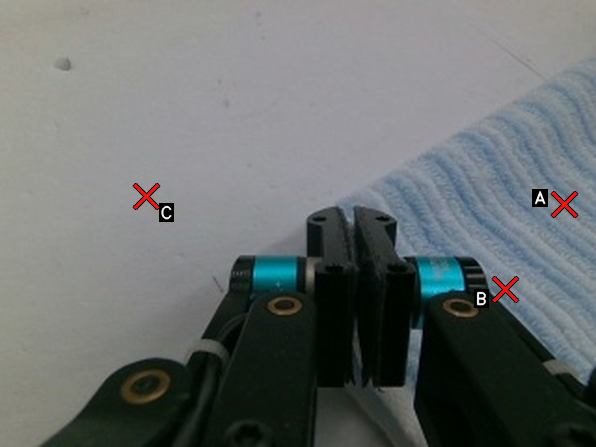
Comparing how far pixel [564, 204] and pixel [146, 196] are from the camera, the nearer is pixel [146, 196].
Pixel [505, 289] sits 4.3 inches from the camera.
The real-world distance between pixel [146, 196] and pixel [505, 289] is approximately 4.2 inches.
